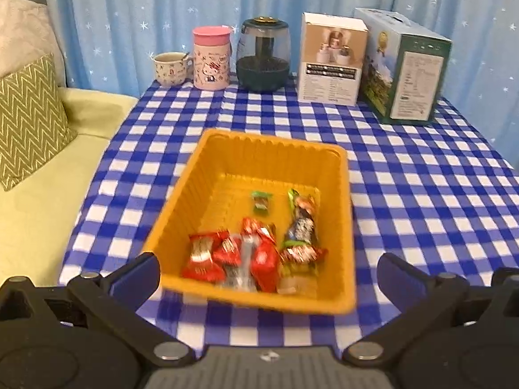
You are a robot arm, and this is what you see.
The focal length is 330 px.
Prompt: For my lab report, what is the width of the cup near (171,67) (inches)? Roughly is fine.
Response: 3in

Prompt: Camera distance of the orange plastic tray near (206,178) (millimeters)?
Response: 473mm

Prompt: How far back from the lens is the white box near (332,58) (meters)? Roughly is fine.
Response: 0.68m

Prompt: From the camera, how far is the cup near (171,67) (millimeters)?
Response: 735mm

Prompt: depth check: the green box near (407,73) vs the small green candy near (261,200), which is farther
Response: The green box

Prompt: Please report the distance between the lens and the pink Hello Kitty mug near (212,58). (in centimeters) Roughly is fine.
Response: 72cm

